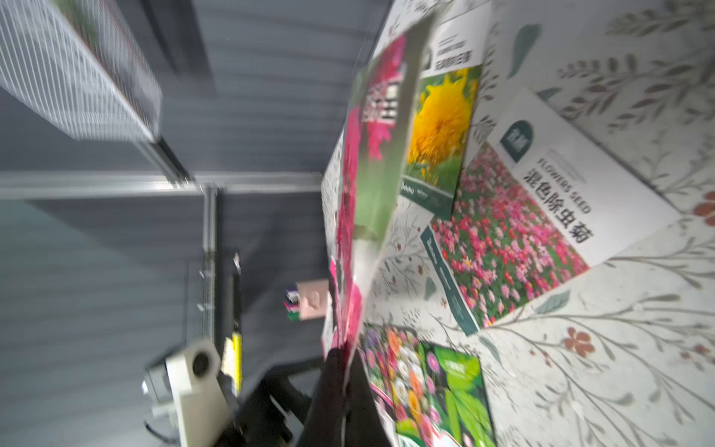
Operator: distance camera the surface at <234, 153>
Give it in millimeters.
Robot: 713 mm.
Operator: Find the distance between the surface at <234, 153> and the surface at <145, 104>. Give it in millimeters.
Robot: 315 mm.
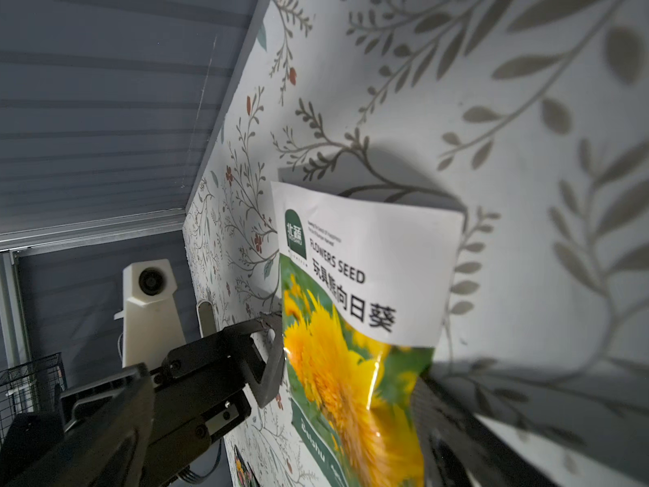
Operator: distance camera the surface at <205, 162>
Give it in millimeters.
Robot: 302 mm.
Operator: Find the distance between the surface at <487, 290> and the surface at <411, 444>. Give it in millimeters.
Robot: 63 mm.
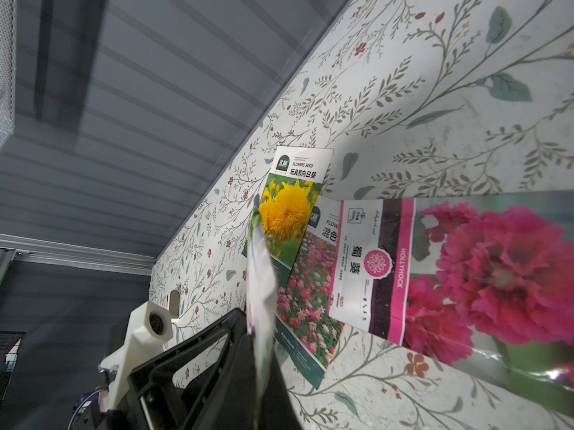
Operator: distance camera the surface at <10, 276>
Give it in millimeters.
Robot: 539 mm.
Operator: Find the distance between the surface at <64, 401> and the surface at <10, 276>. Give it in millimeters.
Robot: 323 mm.
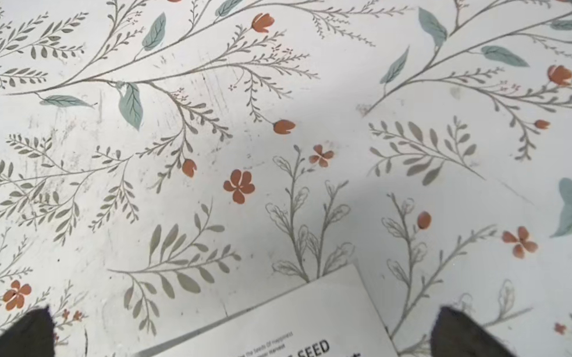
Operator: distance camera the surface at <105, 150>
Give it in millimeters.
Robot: 225 mm.
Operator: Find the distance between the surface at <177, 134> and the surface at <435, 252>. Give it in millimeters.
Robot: 145 mm.
